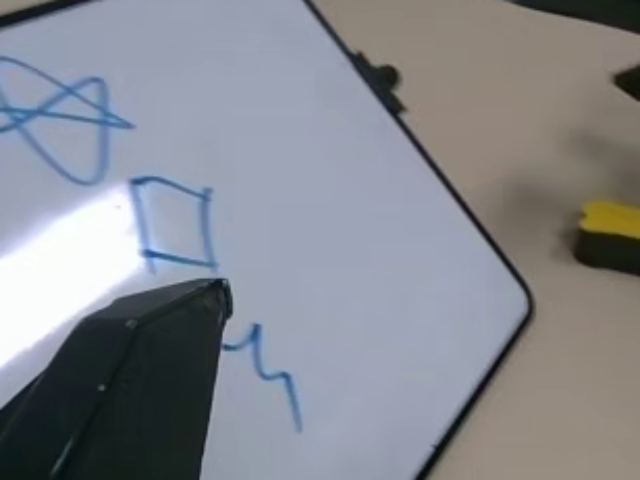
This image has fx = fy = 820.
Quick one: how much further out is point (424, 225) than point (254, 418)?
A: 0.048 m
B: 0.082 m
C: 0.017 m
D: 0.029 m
B: 0.082 m
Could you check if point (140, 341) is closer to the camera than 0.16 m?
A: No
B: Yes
B: Yes
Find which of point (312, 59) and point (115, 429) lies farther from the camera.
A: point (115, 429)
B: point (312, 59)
B: point (312, 59)
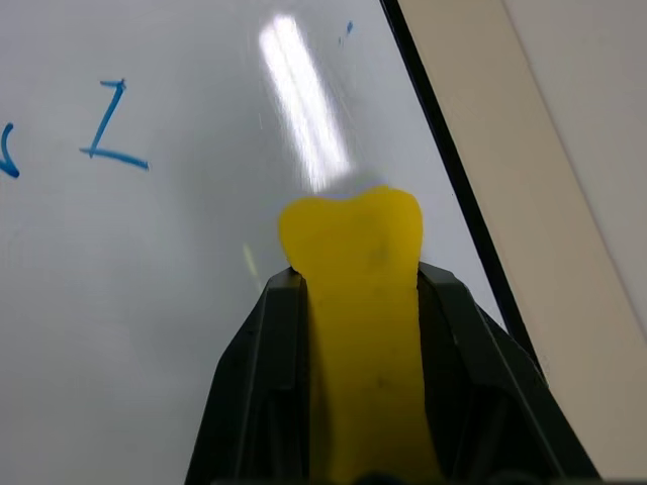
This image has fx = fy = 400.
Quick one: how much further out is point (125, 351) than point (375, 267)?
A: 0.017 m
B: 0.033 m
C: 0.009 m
B: 0.033 m
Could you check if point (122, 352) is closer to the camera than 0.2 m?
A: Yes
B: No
A: Yes
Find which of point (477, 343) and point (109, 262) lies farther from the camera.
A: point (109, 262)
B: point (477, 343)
A: point (109, 262)
